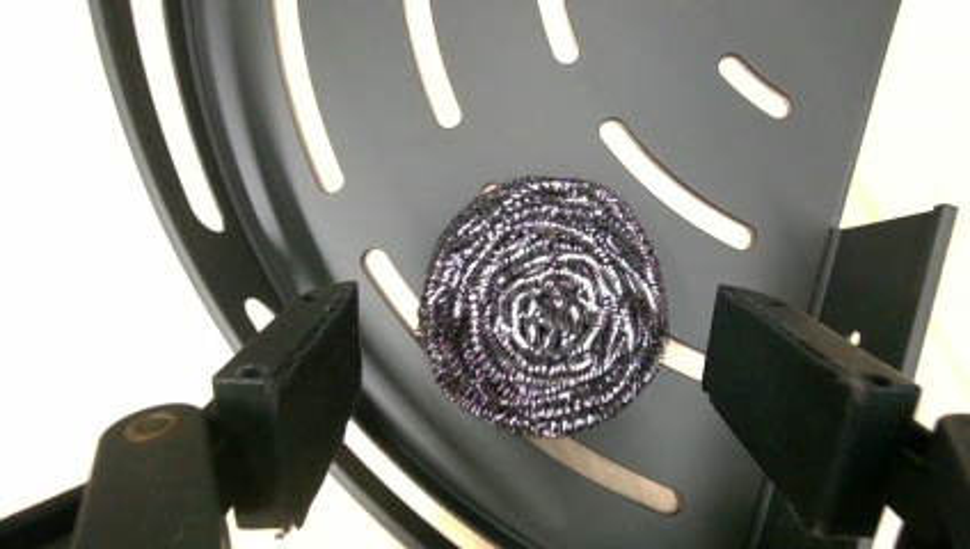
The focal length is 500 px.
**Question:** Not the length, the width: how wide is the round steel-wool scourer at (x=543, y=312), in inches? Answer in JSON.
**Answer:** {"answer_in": 2.2}

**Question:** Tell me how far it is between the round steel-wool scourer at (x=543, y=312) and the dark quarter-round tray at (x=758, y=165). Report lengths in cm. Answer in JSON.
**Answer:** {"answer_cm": 8.6}

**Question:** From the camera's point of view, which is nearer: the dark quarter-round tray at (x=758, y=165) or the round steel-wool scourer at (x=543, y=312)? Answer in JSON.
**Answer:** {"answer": "round steel-wool scourer"}

